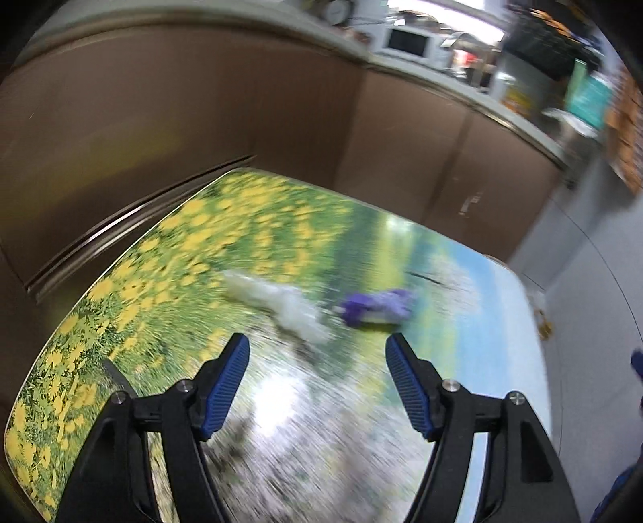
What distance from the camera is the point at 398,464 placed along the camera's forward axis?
14.3 centimetres

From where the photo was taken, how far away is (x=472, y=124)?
0.681m

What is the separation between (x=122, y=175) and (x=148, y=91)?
141mm

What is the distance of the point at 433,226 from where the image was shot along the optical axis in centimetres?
101.3

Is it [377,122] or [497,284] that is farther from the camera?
[377,122]

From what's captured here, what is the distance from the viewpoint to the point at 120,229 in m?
0.318

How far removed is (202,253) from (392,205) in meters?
0.975

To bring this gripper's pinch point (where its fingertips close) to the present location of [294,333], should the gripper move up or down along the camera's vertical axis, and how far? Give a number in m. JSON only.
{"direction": "down", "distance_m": 0.021}

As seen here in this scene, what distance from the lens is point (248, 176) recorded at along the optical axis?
401 millimetres

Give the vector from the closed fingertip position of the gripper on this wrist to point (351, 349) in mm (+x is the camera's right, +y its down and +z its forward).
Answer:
(30, 36, 83)

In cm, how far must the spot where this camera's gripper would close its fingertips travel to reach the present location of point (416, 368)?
6.0

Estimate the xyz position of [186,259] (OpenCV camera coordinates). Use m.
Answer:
(-0.148, -0.013, 0.248)

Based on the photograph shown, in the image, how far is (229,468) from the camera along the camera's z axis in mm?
123

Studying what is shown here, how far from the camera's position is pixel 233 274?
0.210 metres

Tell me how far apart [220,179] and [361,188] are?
834mm

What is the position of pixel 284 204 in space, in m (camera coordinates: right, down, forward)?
(-0.050, -0.098, 0.354)

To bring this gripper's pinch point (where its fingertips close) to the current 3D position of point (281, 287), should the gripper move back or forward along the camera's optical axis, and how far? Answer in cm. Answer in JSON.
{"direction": "forward", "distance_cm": 8.0}

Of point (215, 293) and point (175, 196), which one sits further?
point (175, 196)

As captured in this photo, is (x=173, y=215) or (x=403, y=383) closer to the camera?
(x=403, y=383)

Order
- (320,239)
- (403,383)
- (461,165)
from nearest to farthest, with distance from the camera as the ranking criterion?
(403,383)
(320,239)
(461,165)

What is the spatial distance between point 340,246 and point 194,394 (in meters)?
0.263

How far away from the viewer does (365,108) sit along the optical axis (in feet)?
2.818

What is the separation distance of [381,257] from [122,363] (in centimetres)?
31.2

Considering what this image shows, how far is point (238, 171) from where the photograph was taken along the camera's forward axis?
1.339 feet

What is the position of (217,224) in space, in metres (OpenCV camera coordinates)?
(-0.131, -0.060, 0.297)

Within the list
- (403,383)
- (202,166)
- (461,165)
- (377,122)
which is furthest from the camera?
(377,122)

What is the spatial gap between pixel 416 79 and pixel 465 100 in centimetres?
20.7
